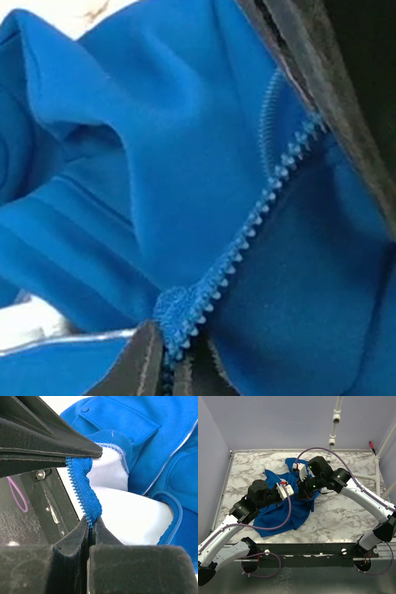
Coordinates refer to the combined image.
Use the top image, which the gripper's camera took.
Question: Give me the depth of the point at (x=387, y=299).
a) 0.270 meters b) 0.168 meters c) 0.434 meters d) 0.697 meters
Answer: b

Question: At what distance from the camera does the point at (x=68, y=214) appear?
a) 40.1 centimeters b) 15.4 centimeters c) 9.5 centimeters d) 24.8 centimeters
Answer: a

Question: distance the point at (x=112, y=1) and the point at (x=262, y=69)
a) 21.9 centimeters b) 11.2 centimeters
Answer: a

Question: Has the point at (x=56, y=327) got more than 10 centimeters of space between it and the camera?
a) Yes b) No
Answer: a

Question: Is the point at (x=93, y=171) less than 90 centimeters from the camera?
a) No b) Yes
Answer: b

